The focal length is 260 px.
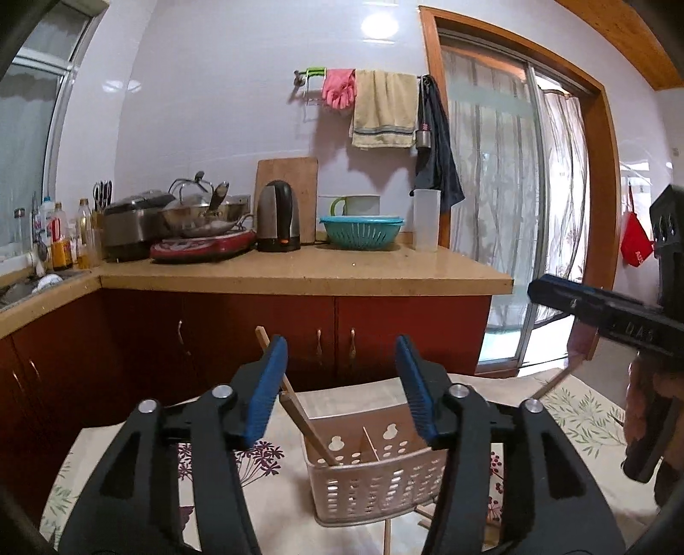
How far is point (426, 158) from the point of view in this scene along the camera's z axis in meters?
0.909

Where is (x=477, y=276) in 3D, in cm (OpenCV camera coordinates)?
(30.4, 0.2, 53.7)

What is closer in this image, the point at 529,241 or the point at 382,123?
the point at 382,123

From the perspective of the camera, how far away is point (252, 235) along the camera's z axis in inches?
33.16

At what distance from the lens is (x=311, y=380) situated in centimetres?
59.4

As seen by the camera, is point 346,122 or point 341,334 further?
point 346,122

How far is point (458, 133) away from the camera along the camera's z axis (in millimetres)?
1147

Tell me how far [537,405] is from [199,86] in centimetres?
148.0

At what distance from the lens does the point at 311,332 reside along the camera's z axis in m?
0.564

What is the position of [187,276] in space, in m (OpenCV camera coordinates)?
(-0.353, 0.002, 0.527)

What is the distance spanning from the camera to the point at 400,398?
1.465ft

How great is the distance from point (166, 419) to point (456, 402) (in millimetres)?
99

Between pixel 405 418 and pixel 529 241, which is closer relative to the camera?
pixel 405 418

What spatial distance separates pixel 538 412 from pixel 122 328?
2.940 ft

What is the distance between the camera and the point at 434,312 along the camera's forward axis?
0.548m

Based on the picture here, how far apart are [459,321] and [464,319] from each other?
0.048 feet

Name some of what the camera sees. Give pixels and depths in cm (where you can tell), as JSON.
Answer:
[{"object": "floral tablecloth", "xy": [274, 504]}, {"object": "kitchen counter", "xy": [299, 273], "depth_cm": 54.9}, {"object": "kettle", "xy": [278, 218], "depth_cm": 77.4}, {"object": "wooden utensil handle", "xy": [295, 401]}, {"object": "teal colander", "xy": [361, 231], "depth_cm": 79.9}, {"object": "clear perforated plastic utensil holder", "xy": [376, 474]}]

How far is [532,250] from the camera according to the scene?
1.249 meters
